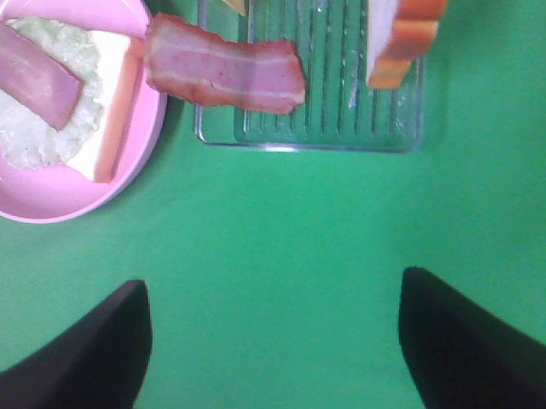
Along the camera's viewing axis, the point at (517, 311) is 0.274 meters out.
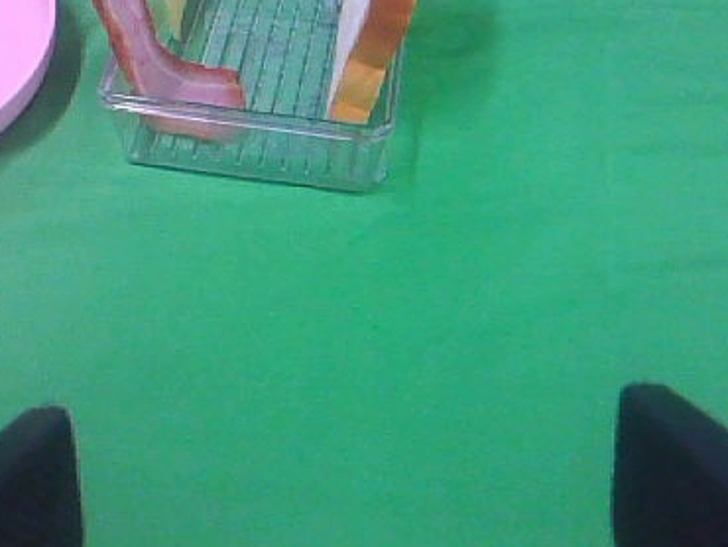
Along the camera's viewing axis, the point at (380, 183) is 0.468 meters out.
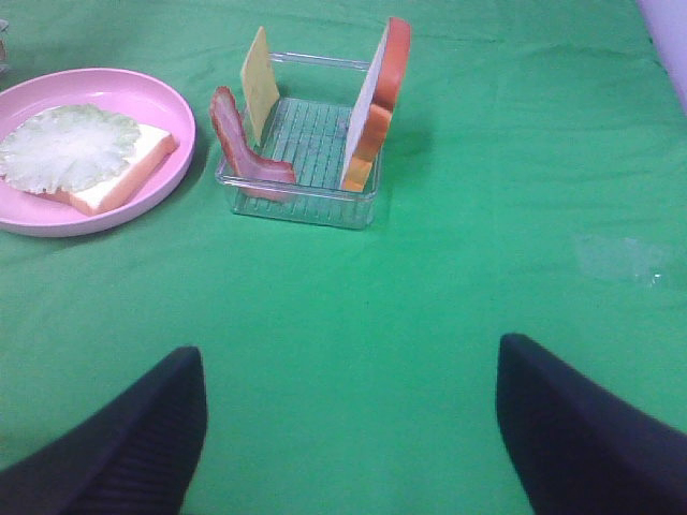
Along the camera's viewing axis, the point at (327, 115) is 0.564 meters out.
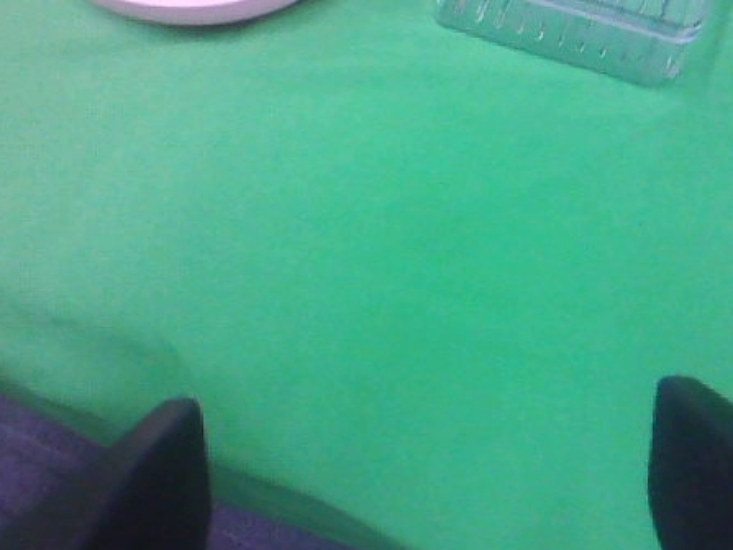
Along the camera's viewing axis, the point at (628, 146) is 0.379 meters out.
